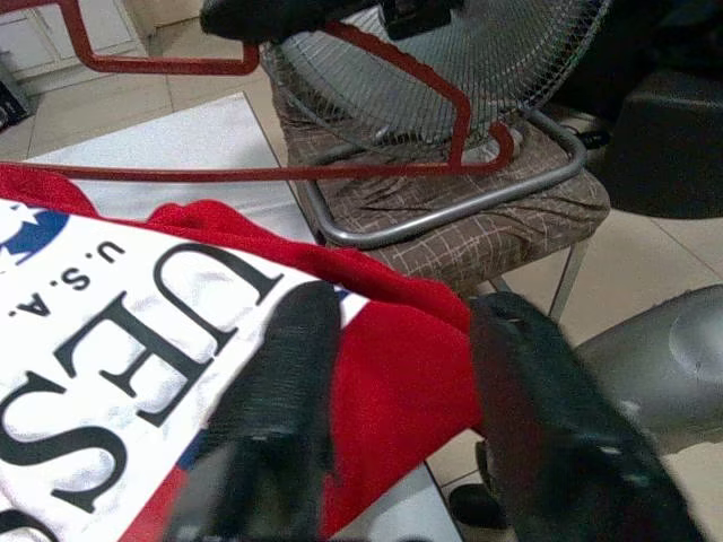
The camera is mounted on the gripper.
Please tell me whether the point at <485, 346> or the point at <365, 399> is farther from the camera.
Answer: point at <365, 399>
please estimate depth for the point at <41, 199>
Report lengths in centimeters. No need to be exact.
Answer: 18
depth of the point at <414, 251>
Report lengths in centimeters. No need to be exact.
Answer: 64
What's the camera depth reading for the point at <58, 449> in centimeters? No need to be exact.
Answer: 13
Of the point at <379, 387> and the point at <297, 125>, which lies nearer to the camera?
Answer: point at <379, 387>
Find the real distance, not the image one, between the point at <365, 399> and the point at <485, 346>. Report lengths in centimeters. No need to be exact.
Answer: 8
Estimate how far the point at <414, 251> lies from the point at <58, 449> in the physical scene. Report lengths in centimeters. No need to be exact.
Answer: 54
